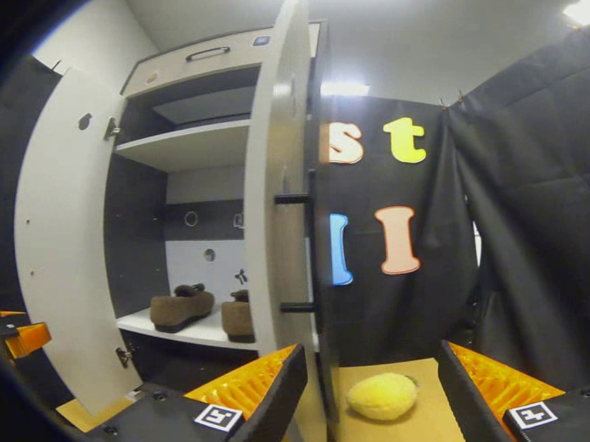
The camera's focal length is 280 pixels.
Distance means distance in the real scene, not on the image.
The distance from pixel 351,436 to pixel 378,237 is 0.823m.
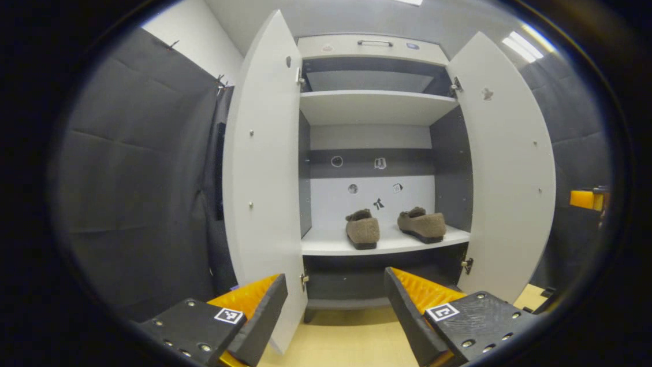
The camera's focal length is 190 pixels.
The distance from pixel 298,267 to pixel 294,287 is 0.062m.
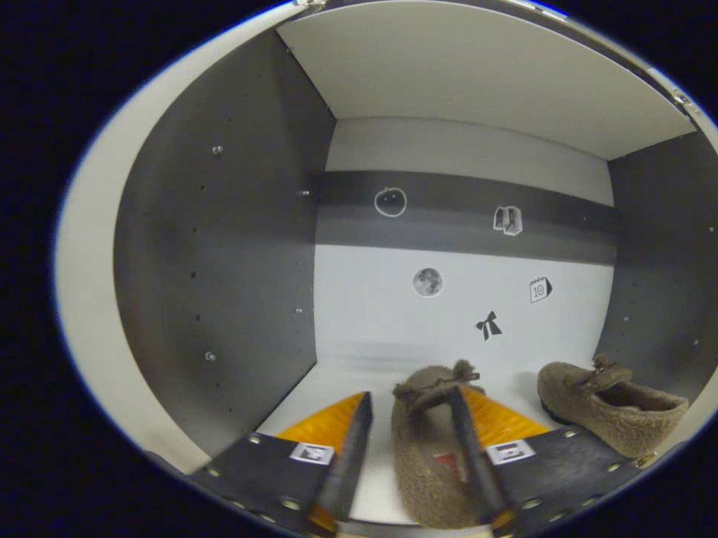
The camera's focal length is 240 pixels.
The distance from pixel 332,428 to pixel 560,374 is 0.258m.
